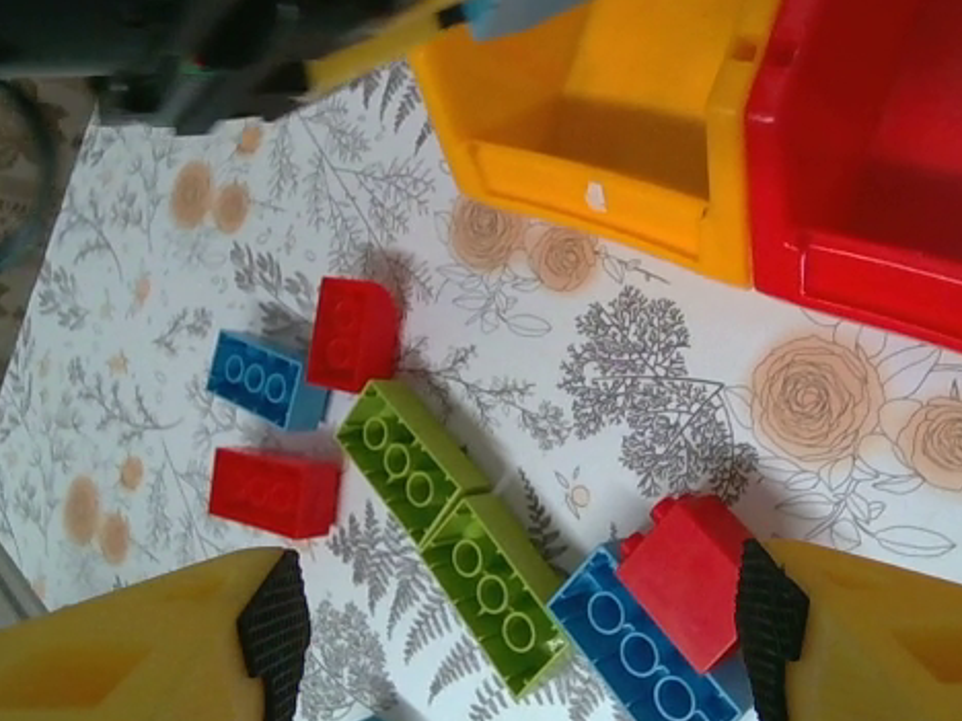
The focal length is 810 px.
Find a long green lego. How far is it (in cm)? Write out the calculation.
Position in the image: (455, 533)
Endpoints: (453, 512), (554, 662)
Span in pixels = sqrt((554 - 453)^2 + (662 - 512)^2) = 181 px
Actual span: about 6.3 cm
Distance = focal length * actual span / span in pixels = 810 * 6.3 / 181 = 28.2 cm
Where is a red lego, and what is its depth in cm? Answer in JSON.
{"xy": [691, 572], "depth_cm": 23.6}
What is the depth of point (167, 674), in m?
0.063
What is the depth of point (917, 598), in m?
0.073
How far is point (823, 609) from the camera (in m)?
0.072
